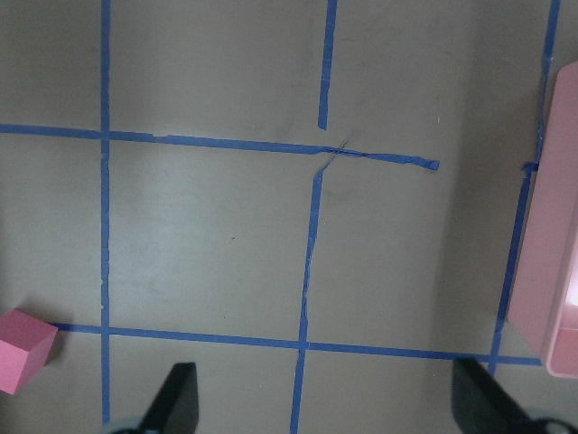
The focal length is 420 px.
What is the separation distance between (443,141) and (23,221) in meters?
0.50

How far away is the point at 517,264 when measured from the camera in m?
0.50

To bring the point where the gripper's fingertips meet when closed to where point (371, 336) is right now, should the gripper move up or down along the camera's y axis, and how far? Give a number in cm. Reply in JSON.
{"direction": "down", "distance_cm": 8.9}

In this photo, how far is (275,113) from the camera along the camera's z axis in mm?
469

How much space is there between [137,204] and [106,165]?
56 mm

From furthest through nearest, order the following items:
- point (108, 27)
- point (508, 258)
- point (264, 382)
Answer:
point (264, 382) > point (508, 258) > point (108, 27)

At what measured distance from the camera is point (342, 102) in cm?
46.6

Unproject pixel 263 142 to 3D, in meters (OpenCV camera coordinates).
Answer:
(-0.031, -0.086, 0.475)

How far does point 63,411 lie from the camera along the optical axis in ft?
1.78

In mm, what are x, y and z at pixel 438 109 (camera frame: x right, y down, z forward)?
(165, -121, 467)

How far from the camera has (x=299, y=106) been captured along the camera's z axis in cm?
46.7

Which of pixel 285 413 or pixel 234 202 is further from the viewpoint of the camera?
pixel 285 413

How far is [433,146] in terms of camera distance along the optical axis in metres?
0.47

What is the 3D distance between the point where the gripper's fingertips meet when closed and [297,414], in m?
0.43

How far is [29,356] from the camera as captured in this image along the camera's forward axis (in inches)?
18.28

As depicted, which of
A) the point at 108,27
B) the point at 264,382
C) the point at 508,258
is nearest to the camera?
the point at 108,27

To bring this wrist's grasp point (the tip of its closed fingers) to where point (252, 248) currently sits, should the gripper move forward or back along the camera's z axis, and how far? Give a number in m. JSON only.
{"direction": "forward", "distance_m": 0.338}

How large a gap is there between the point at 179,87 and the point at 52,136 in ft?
0.51

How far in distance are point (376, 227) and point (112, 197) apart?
1.017ft

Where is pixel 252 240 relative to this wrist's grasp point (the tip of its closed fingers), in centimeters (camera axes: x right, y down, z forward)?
(-5.7, -3.1, 33.7)

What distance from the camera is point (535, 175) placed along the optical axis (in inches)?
18.91

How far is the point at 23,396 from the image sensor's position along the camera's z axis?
0.54 metres

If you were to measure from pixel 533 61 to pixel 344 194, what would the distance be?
25.0 centimetres

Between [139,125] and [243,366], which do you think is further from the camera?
[243,366]

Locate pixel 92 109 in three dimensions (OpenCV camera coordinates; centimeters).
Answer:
(-22.1, -12.2, 46.9)

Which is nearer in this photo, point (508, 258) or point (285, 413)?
point (508, 258)

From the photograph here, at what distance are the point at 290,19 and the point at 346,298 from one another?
32.4 cm
